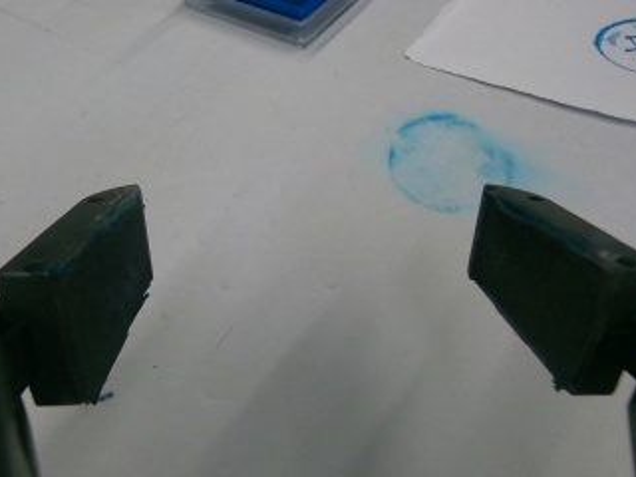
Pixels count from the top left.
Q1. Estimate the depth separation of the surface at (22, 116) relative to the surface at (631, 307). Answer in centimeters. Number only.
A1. 12.9

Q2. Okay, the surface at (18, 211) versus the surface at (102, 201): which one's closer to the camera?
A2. surface at (102, 201)

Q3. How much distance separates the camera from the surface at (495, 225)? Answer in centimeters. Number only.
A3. 9.5

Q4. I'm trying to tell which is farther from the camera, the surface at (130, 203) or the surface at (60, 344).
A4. surface at (130, 203)

